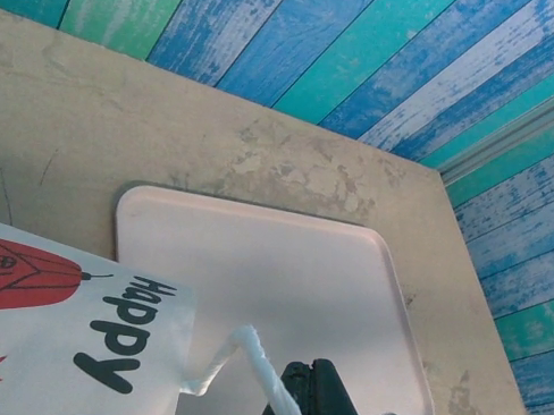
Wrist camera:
How far does the surface at (436, 87) lie from the point of view of this shot? [cm] Leave out the unit.
Answer: 69.4
What's the distance from my viewpoint to the surface at (191, 84)? [cm] Leave out the unit.
Answer: 54.4
Of the surface at (526, 295) and the surface at (32, 45), is the latter farther from the camera? Answer yes or no.
Answer: No.
Find the depth of the surface at (402, 374). [cm] Leave out the unit.
Answer: 53.5
What distance is the surface at (328, 27) from the camera at? [cm] Leave out the unit.
Answer: 55.2
